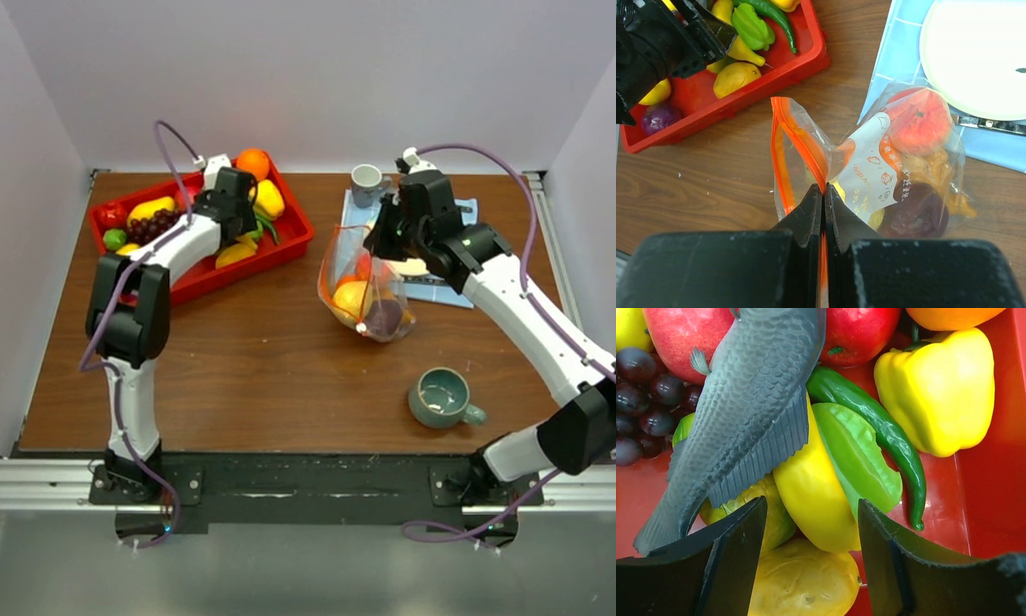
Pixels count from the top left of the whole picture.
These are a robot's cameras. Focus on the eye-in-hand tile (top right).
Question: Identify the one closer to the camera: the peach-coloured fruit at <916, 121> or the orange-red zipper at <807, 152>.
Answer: The orange-red zipper

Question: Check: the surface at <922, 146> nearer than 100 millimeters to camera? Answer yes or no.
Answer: No

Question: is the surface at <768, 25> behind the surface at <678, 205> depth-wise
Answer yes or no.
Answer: No

